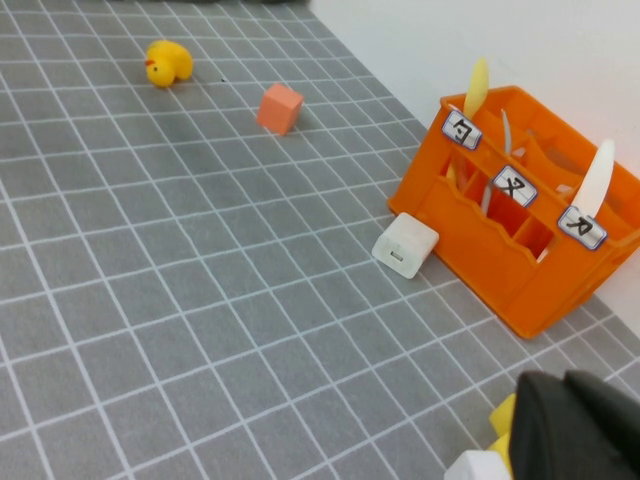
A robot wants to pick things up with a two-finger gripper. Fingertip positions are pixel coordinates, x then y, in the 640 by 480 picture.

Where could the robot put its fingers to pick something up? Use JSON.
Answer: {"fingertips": [[142, 50], [189, 81]]}

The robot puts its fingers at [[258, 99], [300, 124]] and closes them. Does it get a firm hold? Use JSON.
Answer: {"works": true}

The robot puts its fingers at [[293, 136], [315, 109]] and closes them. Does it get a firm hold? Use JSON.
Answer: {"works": false, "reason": "slips"}

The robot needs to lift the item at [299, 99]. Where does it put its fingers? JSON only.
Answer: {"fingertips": [[257, 98], [304, 124]]}

